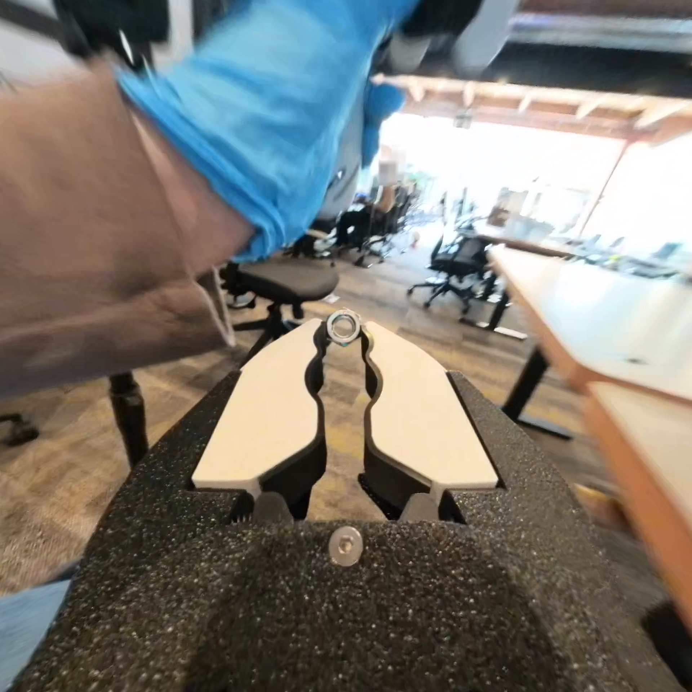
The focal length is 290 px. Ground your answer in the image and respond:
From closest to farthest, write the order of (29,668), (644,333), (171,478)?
(29,668) < (171,478) < (644,333)

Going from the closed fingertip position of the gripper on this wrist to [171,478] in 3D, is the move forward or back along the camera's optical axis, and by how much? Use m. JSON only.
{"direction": "back", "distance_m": 0.080}

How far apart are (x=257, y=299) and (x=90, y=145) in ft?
7.60

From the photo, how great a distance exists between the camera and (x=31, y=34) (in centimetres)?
21.7

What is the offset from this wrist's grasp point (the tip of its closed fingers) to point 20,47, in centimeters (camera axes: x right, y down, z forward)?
(-24.1, -21.2, 7.3)

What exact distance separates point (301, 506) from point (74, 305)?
2.299 ft

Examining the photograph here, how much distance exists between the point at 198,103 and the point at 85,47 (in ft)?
0.71

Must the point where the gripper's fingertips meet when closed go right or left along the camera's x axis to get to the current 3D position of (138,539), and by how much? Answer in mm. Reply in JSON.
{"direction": "left", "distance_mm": 37}

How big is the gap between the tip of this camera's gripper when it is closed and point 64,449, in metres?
1.23

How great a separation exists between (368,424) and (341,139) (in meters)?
0.12

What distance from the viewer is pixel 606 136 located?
4700mm

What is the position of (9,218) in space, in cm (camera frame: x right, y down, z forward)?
(-8.2, -3.1, 7.1)

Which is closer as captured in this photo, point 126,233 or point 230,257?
point 126,233

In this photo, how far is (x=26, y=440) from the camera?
0.92m

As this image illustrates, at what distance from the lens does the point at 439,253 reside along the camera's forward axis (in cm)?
295.6

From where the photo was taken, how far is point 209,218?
0.09 meters

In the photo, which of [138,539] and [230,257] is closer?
[138,539]

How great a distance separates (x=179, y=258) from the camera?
88 millimetres

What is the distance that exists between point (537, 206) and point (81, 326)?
6378 millimetres

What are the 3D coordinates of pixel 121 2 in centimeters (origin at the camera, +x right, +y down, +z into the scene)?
(-6.7, -10.2, 8.6)

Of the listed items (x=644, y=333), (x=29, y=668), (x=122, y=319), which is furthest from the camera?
(x=644, y=333)

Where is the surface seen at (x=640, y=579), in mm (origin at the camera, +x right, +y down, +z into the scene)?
(916, 726, 902)

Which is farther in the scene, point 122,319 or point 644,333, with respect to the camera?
point 644,333

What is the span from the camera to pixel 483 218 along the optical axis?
3656 mm

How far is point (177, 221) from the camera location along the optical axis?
8.4 cm

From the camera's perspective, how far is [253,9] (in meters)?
0.08

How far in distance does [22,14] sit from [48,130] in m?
0.28
